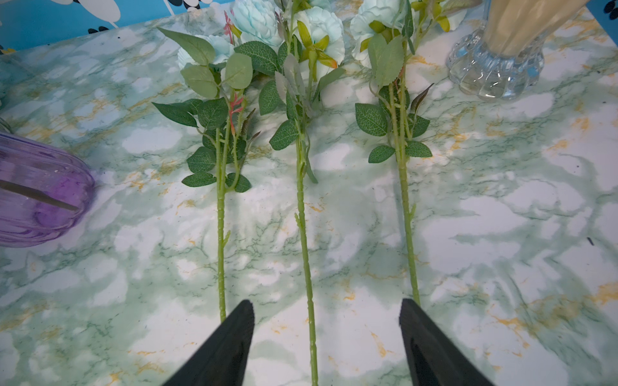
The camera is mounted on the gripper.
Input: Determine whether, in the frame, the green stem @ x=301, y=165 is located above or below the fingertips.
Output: In the frame, the green stem @ x=301, y=165 is above the fingertips.
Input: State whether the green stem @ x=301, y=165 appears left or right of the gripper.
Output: Should be left.
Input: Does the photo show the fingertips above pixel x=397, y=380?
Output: Yes.
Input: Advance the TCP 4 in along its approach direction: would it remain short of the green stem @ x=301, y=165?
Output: Yes
